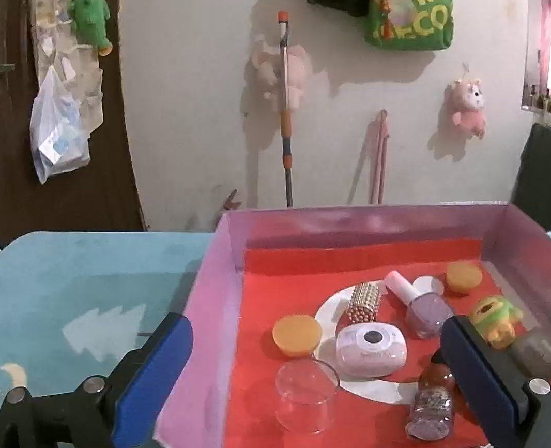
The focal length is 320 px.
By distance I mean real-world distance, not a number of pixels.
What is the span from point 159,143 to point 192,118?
0.602 feet

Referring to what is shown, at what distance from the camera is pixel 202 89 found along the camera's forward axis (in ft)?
3.775

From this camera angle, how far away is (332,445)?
0.159 meters

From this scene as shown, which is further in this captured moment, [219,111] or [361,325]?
[219,111]

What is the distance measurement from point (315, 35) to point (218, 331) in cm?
112.4

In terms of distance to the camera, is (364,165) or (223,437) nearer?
(223,437)

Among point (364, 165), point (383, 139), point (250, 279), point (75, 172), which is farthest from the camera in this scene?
point (364, 165)

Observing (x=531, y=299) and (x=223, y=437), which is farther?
(x=531, y=299)

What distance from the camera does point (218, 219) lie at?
1.420m

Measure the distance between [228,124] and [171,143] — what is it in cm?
26.1

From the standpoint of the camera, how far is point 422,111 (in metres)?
1.131

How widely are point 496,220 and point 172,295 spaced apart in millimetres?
357

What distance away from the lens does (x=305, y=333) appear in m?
0.229

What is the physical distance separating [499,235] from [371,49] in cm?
99.6

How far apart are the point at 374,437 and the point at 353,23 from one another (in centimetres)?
123.0

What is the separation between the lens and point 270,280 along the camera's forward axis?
1.007ft

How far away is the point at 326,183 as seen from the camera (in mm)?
1311

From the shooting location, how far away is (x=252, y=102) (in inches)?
45.93

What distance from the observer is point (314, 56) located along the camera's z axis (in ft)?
3.498

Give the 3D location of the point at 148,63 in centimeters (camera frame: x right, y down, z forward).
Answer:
(-52.8, -63.9, 110.0)

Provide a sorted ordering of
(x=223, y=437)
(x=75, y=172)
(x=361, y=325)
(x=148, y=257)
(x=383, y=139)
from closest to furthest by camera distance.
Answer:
(x=223, y=437) < (x=361, y=325) < (x=148, y=257) < (x=75, y=172) < (x=383, y=139)

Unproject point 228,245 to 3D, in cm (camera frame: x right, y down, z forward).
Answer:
(-4.5, 2.0, 30.4)

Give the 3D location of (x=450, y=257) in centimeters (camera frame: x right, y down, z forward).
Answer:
(18.5, 3.6, 30.2)
